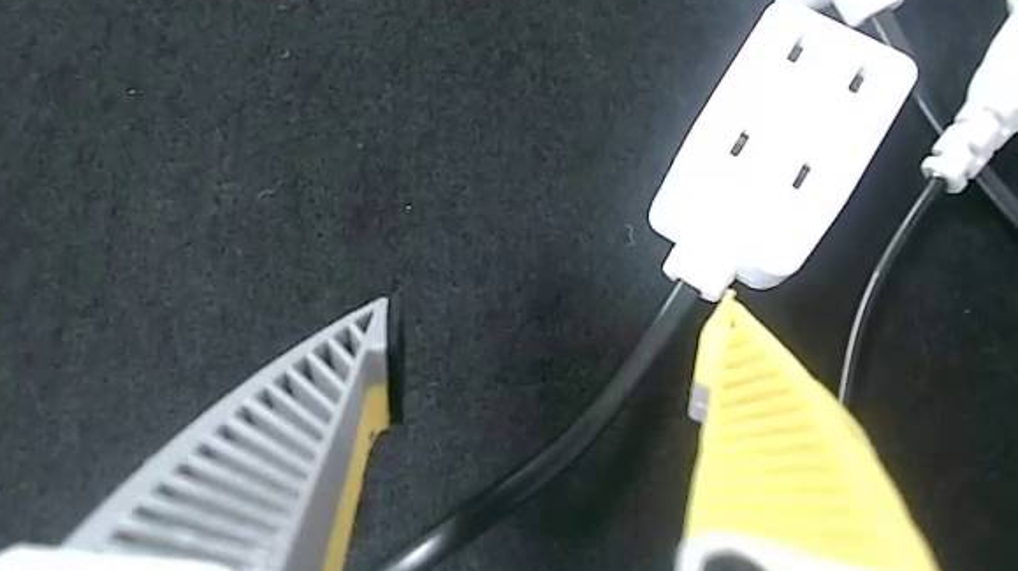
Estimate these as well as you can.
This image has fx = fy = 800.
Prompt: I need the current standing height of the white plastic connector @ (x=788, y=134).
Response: 2.0 centimetres

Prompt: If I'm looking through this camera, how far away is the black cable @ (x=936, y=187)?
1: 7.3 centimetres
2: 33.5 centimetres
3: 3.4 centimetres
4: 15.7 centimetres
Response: 4

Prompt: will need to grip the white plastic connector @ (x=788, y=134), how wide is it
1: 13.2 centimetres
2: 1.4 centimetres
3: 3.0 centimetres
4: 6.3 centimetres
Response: 3

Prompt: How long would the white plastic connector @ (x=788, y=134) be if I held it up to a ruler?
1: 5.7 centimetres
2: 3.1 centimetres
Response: 1

